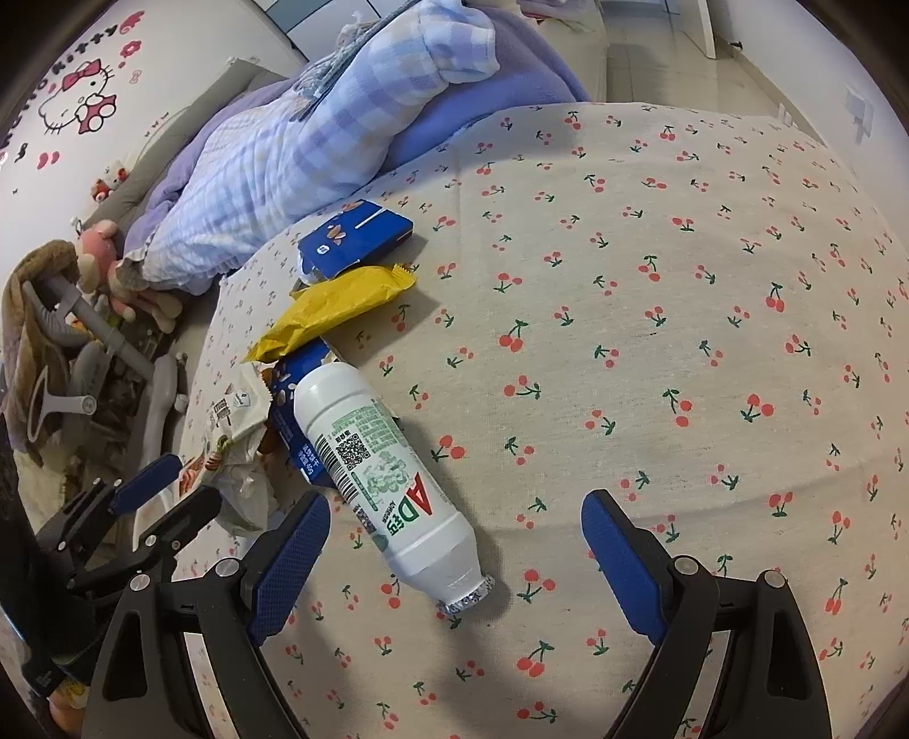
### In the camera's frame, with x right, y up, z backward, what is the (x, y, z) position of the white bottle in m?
(-0.028, -0.027, -0.128)

